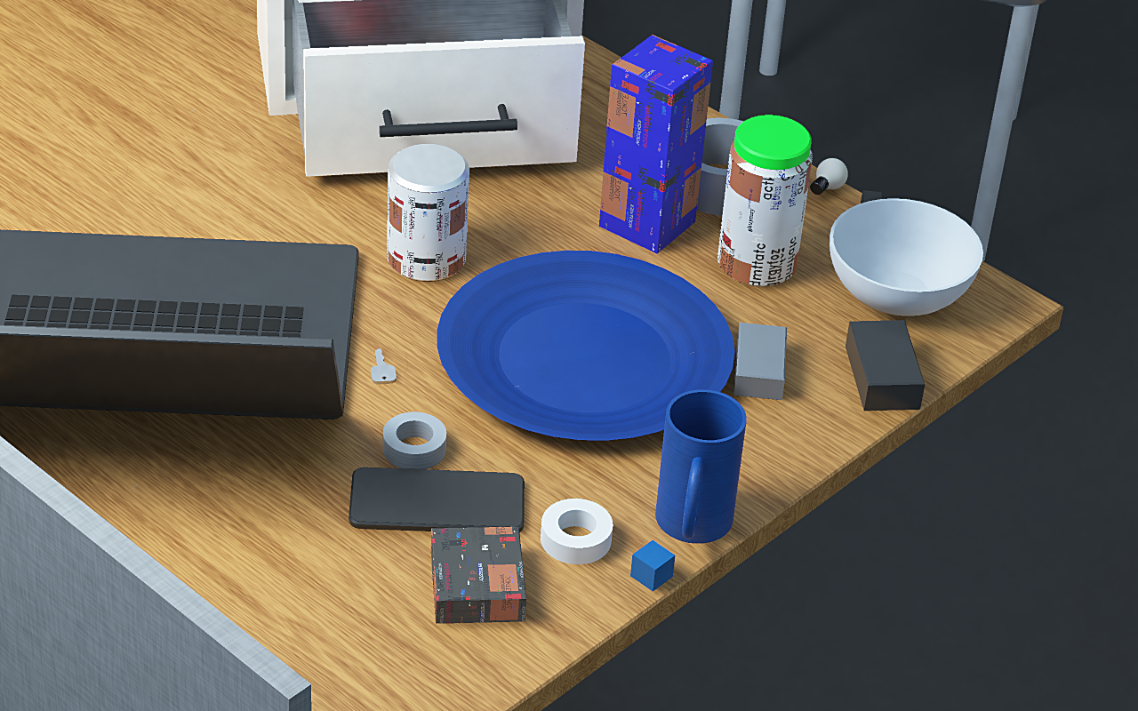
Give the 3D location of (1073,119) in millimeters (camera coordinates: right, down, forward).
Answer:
(785, -367, 4013)

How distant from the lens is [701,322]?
92.46 inches

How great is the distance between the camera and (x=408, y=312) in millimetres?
2361

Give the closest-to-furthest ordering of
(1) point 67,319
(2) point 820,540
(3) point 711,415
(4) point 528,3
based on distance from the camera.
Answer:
(3) point 711,415 < (1) point 67,319 < (4) point 528,3 < (2) point 820,540

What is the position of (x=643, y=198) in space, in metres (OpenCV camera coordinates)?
(0.070, -0.147, 2.422)

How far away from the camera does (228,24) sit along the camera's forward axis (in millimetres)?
2714

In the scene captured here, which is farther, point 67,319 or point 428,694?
point 67,319

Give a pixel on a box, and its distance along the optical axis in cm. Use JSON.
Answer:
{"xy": [477, 575], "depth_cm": 206.5}

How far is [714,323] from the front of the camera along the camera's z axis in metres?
2.343

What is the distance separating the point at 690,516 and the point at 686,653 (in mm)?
1032

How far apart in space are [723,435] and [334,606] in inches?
13.87

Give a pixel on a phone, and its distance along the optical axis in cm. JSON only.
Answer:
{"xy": [435, 499], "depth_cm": 215.8}

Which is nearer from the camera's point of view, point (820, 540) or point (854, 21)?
point (820, 540)

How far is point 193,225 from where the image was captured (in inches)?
96.20

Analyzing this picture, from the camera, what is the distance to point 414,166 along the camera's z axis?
2.349 meters

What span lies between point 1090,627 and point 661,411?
3.608 ft

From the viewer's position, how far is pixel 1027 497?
10.936 feet

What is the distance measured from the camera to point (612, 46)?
4099 millimetres

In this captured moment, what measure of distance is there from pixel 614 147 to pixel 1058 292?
1.424 metres
